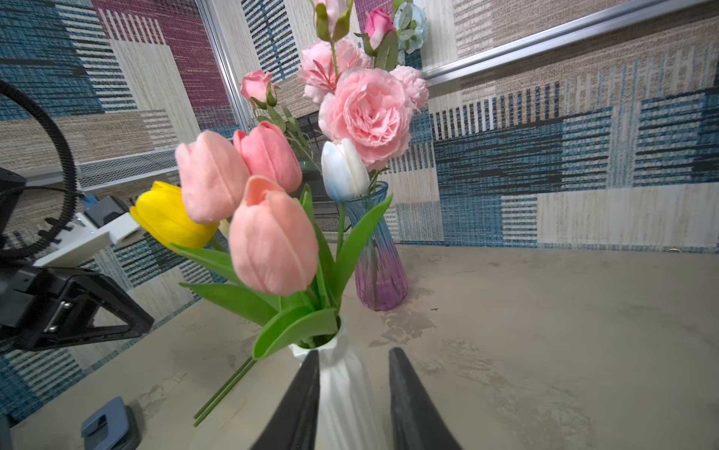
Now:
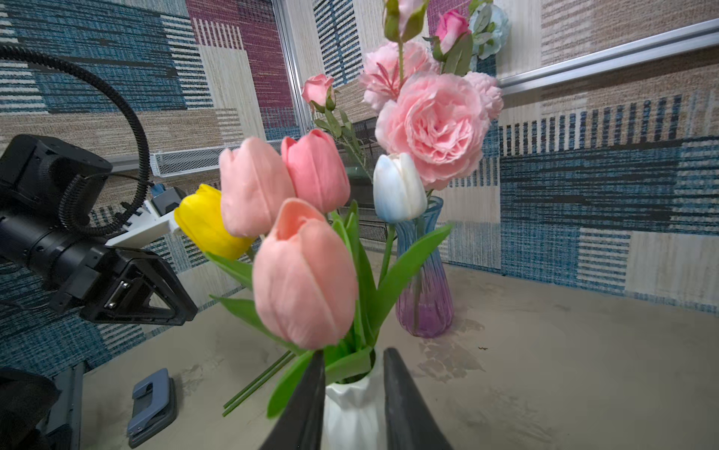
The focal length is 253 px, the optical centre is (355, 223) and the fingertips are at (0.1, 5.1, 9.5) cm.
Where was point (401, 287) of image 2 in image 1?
[356, 256]
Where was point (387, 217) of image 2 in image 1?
[337, 196]
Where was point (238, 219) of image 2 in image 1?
[203, 205]
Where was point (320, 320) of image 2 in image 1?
[291, 266]
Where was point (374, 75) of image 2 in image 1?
[312, 71]
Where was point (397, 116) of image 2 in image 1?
[336, 107]
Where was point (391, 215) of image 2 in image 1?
[340, 193]
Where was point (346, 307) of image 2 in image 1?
[310, 256]
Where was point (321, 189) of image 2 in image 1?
[276, 174]
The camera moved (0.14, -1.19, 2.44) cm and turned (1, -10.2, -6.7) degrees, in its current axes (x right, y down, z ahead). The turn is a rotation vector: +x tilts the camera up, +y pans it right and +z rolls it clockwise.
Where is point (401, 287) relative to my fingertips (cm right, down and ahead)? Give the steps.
In image 1: (356, 256)
Lens distortion: small
Corrected for the turn = (356, 256) rotated by (-1, 10.2, 6.7) degrees = (397, 264)
Disparity in y = 264 - 287 = -23 px
Pixels from centre = 264 - 223 = 41 px
Depth = (focal length * move down - pixels from centre * move ahead) / disparity = (253 * (-1.19) - 41 * 2.44) / (-23) = (-301.07 - 100.04) / (-23) = -401.11 / (-23) = 17.4 cm
Right of the camera ~ 3.1 cm
Down from the camera ~ 4.1 cm
Offset = (right, down, depth) - fingertips = (3.1, 4.1, 17.4) - (0.1, 5.1, 9.5) = (3.0, -1.0, 7.9) cm
Between the fingers? no
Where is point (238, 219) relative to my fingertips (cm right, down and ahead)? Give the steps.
In image 1: (203, 205)
Lens distortion: small
Corrected for the turn = (203, 205) rotated by (-1, 10.2, 6.7) degrees = (262, 197)
Disparity in x = 262 - 238 = 24 px
Pixels from centre = 262 - 355 = -93 px
Depth = (focal length * move right - pixels from centre * move ahead) / disparity = (253 * 0.14 - (-93) * 2.44) / 24 = (35.42 - (-226.92)) / 24 = 262.34 / 24 = 10.9 cm
Right of the camera = (x - centre x) * depth / focal length = (238 - 355) * 10.9 / 253 = -5.0 cm
Down from the camera = (y - centre y) * depth / focal length = (219 - 223) * 10.9 / 253 = -0.2 cm
Offset = (right, down, depth) - fingertips = (-5.0, -0.2, 10.9) - (0.1, 5.1, 9.5) = (-5.1, -5.3, 1.4) cm
Between the fingers? no
